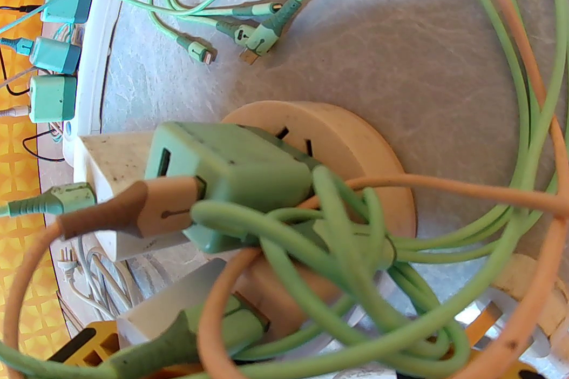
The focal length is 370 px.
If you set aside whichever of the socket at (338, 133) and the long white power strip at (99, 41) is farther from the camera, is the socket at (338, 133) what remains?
yes
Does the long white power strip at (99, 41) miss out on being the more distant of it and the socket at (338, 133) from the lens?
no
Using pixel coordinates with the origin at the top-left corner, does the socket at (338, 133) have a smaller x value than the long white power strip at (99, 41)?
no
